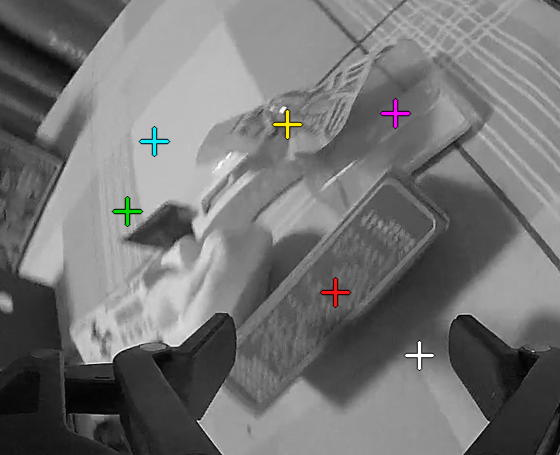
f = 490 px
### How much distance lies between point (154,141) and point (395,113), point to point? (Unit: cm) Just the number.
24.9

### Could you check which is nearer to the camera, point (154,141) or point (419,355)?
point (419,355)

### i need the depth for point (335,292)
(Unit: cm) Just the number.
19.6

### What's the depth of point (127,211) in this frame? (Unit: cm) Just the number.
42.7

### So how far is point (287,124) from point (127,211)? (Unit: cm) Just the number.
22.2

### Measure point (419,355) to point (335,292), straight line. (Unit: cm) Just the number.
5.2

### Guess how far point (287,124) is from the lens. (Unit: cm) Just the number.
25.9

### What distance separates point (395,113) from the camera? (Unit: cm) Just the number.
25.8

